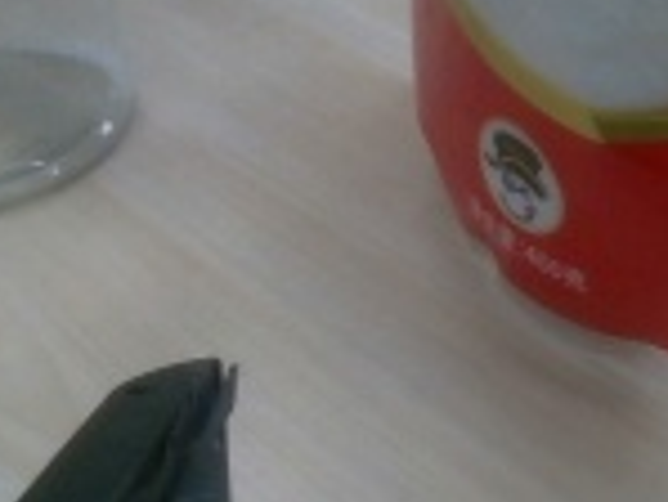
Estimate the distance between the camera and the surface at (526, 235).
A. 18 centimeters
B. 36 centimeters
A
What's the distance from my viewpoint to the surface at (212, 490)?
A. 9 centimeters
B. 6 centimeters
A
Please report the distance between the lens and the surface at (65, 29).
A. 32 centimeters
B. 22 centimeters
B
